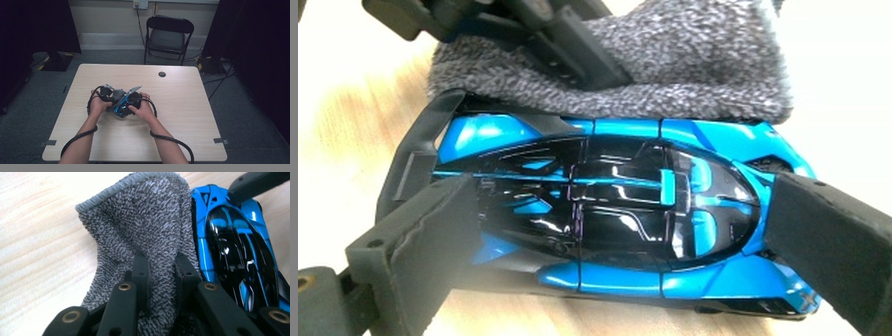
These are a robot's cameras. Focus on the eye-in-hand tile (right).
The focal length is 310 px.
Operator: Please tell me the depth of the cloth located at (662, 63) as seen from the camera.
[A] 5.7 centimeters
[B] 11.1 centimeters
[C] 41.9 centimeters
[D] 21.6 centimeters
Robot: B
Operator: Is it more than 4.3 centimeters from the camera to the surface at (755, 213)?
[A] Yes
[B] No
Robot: A
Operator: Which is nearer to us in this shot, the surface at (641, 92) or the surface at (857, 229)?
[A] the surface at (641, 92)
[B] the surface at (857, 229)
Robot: B
